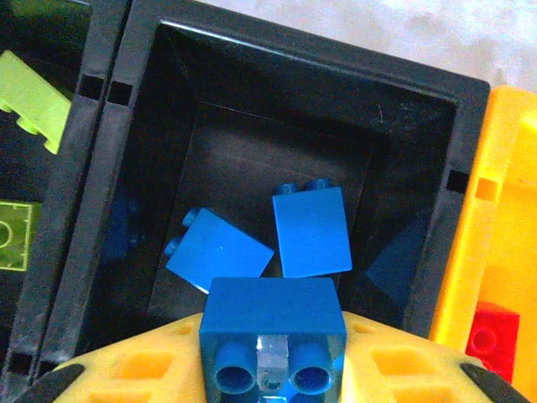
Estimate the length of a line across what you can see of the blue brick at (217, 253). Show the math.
Physical size ≈ 3.1 cm
Edges: (197, 287), (234, 227)
Size in pixels = sqrt((234 - 197)^2 + (287 - 227)^2) = 70 px
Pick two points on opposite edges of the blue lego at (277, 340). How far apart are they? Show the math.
Physical size ≈ 3.2 cm
Edges: (200, 340), (346, 340)
Size in pixels = 346 - 200 = 146 px
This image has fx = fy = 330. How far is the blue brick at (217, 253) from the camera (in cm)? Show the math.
Depth = focal length * physical size / size in pixels = 330 * 3.1 / 70 = 14.6 cm
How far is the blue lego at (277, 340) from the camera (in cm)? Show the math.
Depth = focal length * physical size / size in pixels = 330 * 3.2 / 146 = 7.2 cm
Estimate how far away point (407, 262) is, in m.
0.115
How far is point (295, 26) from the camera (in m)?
0.185
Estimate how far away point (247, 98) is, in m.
0.156
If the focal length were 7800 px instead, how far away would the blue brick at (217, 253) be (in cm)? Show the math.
Depth = focal length * physical size / size in pixels = 7800 * 3.1 / 70 = 345.4 cm
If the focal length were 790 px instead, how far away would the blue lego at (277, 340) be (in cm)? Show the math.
Depth = focal length * physical size / size in pixels = 790 * 3.2 / 146 = 17.3 cm
